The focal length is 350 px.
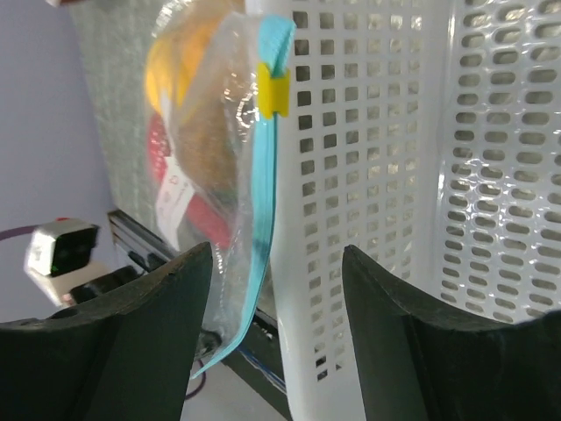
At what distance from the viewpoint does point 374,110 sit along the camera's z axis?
173mm

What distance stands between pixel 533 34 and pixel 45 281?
372 mm

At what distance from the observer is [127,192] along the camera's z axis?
624mm

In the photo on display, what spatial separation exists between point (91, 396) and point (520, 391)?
0.228 feet

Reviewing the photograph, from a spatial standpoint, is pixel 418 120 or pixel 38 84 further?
pixel 38 84

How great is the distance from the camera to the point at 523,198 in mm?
176

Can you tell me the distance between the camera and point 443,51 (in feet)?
0.590

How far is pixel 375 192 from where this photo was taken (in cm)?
18.9

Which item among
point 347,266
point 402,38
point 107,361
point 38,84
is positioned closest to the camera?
point 107,361

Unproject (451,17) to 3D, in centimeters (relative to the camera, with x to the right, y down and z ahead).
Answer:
(8.4, -9.8, 17.4)

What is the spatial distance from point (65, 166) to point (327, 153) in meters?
0.653

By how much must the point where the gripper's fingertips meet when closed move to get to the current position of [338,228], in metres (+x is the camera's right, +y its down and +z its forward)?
(0.032, -0.008, 0.032)

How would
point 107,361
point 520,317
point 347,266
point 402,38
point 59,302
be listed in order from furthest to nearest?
point 59,302
point 520,317
point 402,38
point 347,266
point 107,361

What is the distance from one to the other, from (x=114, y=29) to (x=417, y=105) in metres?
0.460

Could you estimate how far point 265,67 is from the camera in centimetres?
13.2

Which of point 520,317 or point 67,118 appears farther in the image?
point 67,118

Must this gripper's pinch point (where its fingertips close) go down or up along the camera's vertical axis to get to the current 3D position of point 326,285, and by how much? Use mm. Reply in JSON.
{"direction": "down", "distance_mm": 23}

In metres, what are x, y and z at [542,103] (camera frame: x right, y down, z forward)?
(0.119, -0.050, 0.159)

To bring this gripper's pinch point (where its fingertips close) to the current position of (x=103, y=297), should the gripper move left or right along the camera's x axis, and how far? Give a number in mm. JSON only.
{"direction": "left", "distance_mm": 42}

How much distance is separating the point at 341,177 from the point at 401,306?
3.99 inches

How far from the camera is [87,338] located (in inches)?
2.32

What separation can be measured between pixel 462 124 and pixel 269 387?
0.389 meters

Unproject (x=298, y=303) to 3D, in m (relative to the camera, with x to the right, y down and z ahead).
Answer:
(0.006, 0.049, 0.180)

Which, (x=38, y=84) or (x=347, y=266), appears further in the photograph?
(x=38, y=84)

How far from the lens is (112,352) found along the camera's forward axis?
0.219ft

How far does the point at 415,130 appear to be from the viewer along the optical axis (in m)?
0.191

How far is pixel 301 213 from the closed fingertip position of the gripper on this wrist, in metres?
0.027
